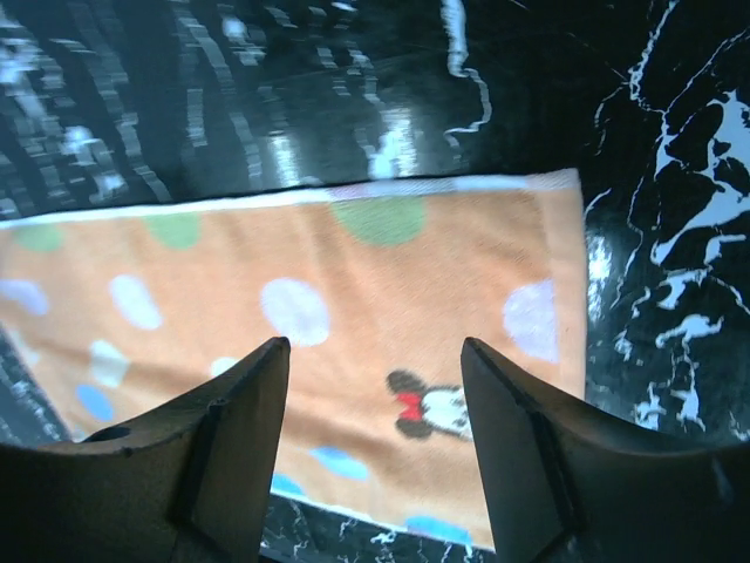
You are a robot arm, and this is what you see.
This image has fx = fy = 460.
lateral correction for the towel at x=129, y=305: 17.3 cm to the left.
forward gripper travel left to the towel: 11.5 cm.
